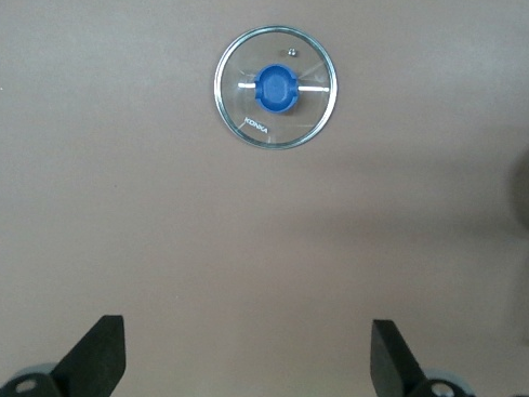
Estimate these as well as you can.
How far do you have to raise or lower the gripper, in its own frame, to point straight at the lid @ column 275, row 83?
16.0 cm up

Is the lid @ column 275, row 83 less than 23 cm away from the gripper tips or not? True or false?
False

